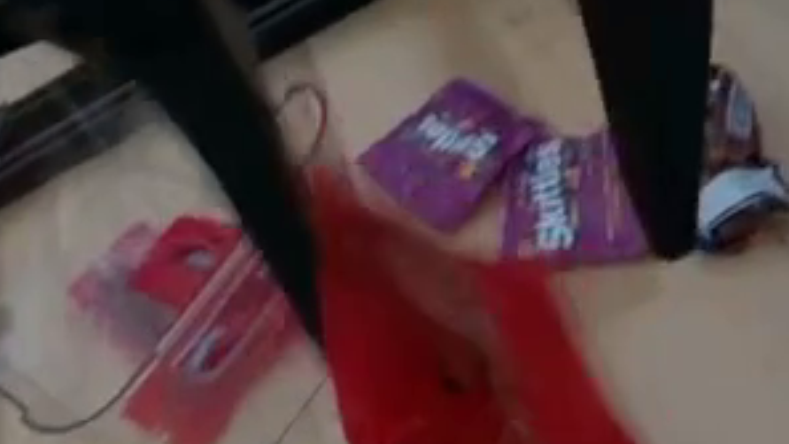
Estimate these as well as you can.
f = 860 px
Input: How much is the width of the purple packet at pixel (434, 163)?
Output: Approximately 7.0 centimeters.
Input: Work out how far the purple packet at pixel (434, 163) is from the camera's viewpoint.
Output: Approximately 42.1 centimeters.
